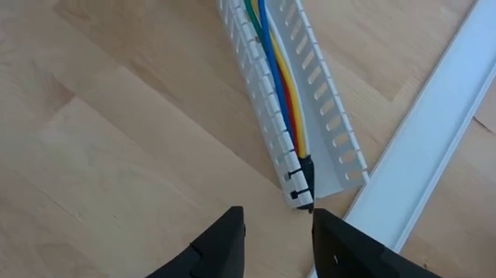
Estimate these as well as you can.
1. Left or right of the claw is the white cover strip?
right
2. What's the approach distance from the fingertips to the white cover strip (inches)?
5.2 inches
